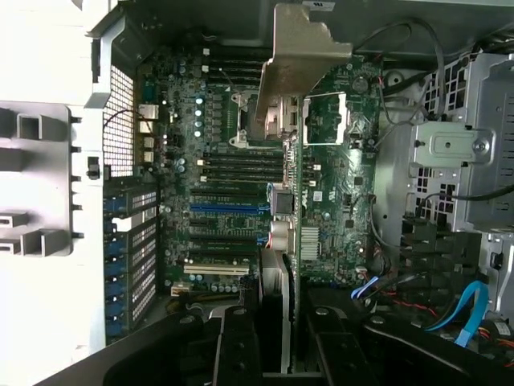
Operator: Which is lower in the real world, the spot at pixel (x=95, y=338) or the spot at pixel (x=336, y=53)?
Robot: the spot at pixel (x=95, y=338)
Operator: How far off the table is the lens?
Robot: 43.3 cm
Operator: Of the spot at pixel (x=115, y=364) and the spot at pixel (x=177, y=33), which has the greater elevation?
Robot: the spot at pixel (x=115, y=364)
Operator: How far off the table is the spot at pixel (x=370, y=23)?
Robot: 9.5 cm
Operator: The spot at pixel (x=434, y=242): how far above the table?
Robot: 8.7 cm
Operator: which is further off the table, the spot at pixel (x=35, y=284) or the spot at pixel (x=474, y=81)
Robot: the spot at pixel (x=474, y=81)
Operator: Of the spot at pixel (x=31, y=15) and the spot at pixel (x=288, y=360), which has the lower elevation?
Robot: the spot at pixel (x=31, y=15)
